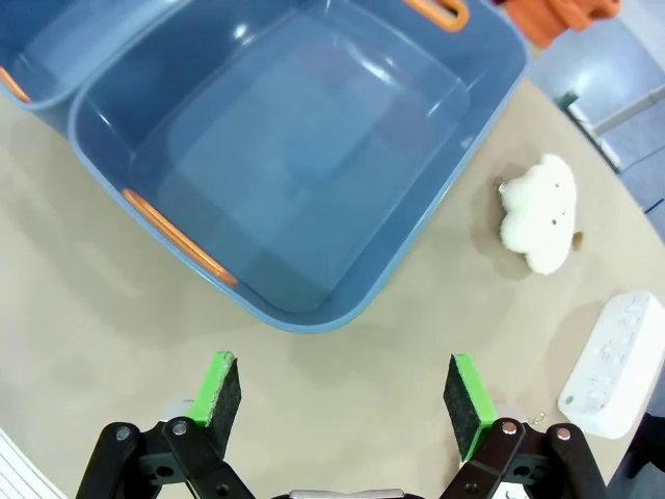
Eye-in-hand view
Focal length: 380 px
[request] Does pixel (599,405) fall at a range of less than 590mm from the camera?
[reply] yes
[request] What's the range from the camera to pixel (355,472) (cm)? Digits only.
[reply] 25
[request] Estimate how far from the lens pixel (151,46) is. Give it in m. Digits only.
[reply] 0.19
